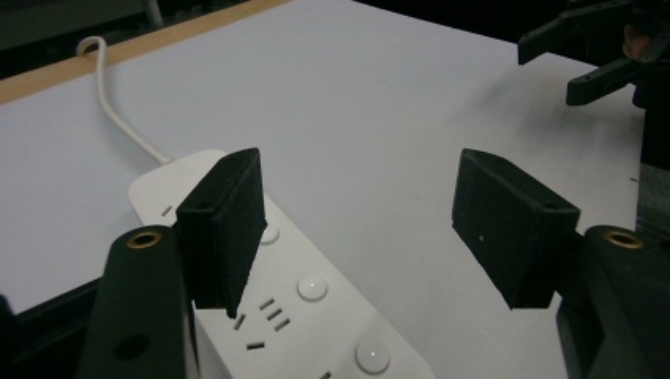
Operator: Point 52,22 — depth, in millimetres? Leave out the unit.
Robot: 1388
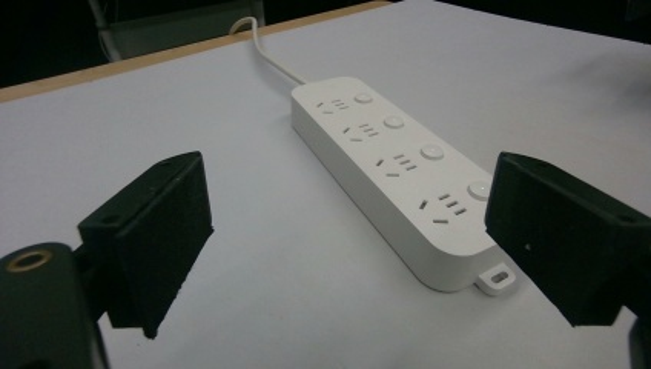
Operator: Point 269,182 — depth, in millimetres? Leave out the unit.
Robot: 258
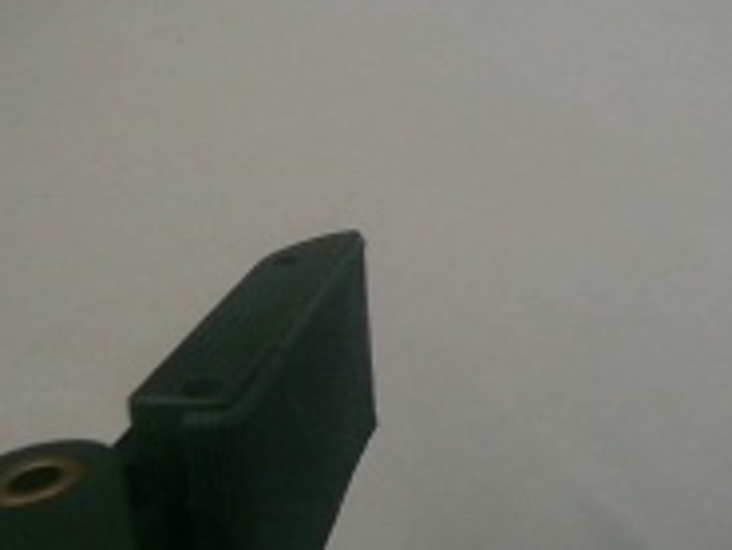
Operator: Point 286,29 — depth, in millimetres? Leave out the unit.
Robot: 245
